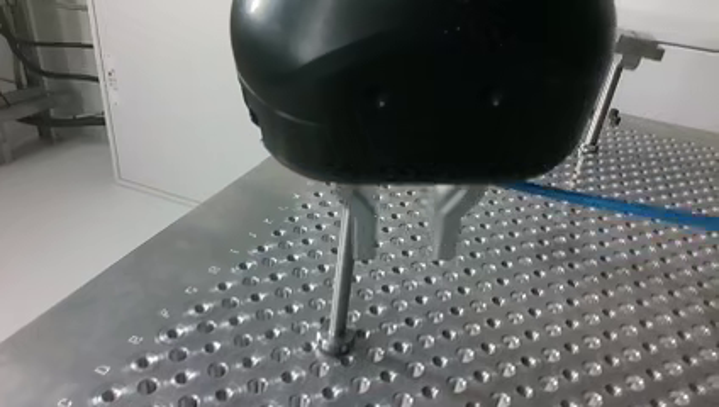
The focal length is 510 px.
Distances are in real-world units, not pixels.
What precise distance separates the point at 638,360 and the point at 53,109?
2066 millimetres

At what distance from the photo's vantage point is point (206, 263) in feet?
0.97

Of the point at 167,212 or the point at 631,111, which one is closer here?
the point at 631,111

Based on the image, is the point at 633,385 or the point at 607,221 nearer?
the point at 633,385

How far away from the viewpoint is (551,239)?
36.0 cm

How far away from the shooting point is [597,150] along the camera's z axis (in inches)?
20.41

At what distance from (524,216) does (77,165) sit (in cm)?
176.9

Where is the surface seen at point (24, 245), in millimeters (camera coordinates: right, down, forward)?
(-903, 81, 1377)

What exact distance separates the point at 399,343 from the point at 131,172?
5.176ft

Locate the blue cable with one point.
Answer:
(611, 204)

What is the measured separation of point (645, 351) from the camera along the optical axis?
27.3 cm

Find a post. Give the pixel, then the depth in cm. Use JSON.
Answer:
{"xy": [339, 287], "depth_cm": 23.4}

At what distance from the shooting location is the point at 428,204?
15.16 inches

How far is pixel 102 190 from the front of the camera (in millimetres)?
1645

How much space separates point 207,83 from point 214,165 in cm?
24.1

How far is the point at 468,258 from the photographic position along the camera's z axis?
0.33 m

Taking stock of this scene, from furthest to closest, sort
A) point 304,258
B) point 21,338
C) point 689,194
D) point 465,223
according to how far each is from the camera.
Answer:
point 689,194
point 465,223
point 304,258
point 21,338

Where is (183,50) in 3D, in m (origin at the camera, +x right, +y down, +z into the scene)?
(-0.475, -0.435, 1.367)

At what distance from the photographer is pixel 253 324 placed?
0.26 m
